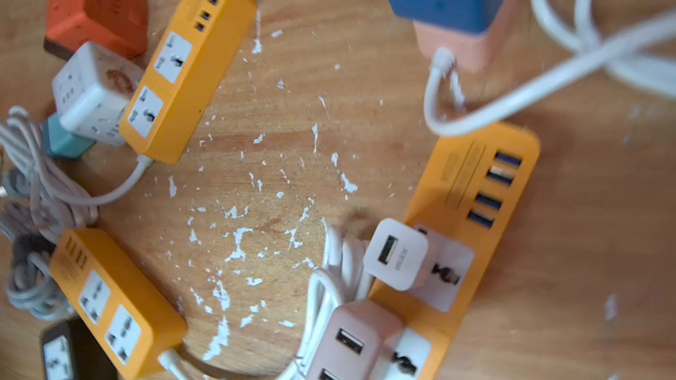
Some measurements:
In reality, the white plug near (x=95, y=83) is 2.9 inches wide.
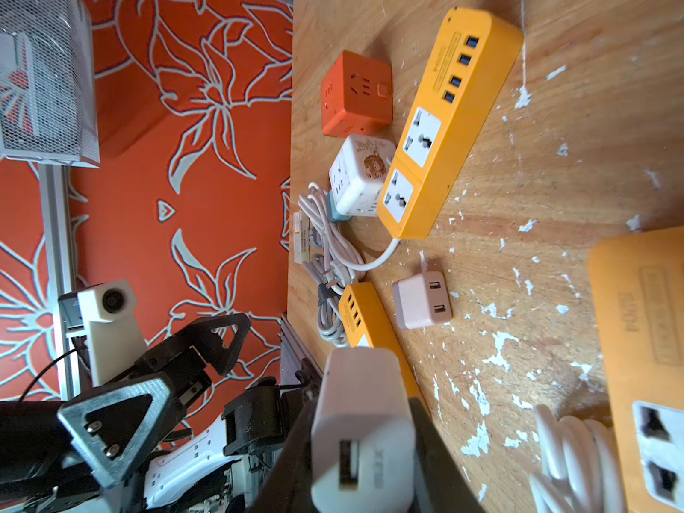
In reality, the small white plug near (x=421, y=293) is 1.9 inches wide.
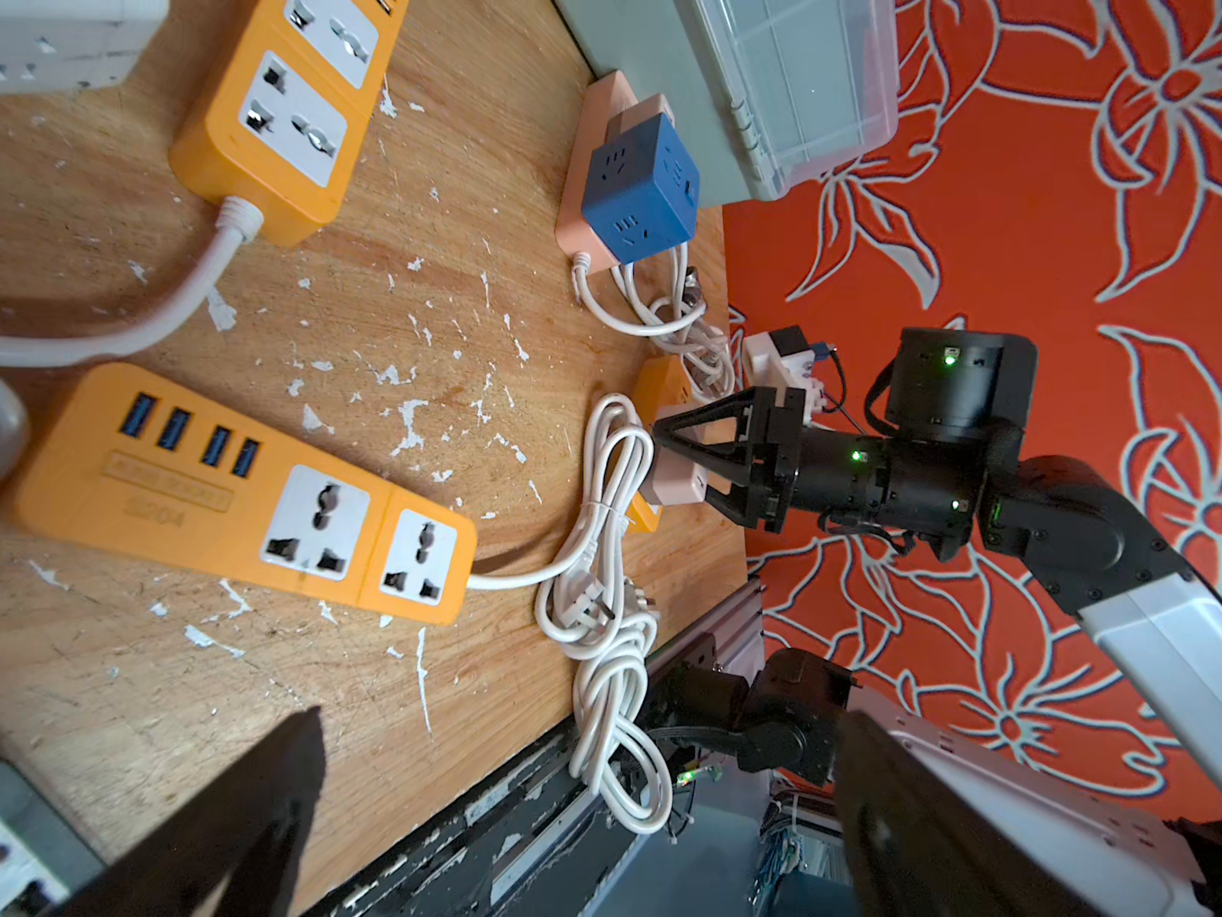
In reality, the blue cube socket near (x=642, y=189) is 3.3 inches wide.
